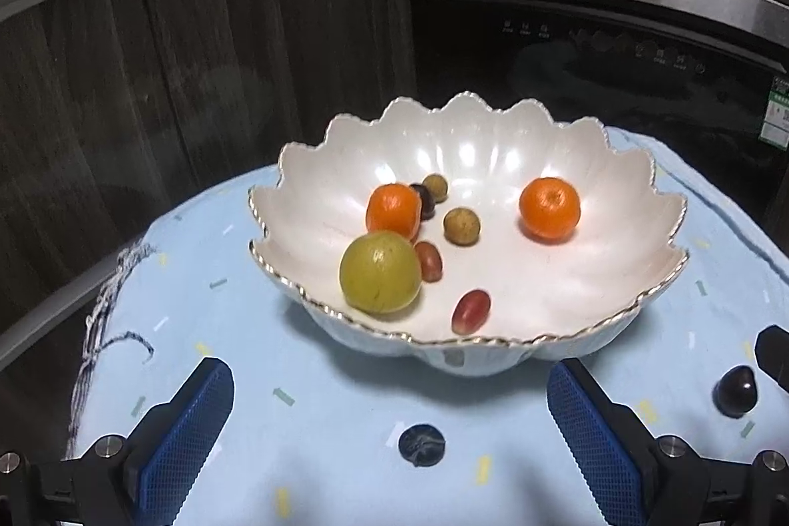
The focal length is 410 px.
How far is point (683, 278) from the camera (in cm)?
24.5
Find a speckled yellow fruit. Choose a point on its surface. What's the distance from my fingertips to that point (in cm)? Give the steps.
Where the fingertips would meet: pixel (388, 355), depth ≈ 13.1 cm
Speckled yellow fruit: pixel (378, 267), depth ≈ 22.3 cm
Forward = object depth - fingertip depth = 22.3 - 13.1 = 9.2 cm
Right of the fingertips ≈ -0.6 cm
Down from the fingertips ≈ -2.4 cm
Distance = sqrt(forward^2 + right^2 + down^2) = sqrt(9.2^2 + (-0.6)^2 + (-2.4)^2) = 9.5 cm
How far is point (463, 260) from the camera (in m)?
0.279
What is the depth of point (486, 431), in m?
0.186
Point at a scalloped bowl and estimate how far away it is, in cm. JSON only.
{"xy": [566, 298], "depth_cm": 24.1}
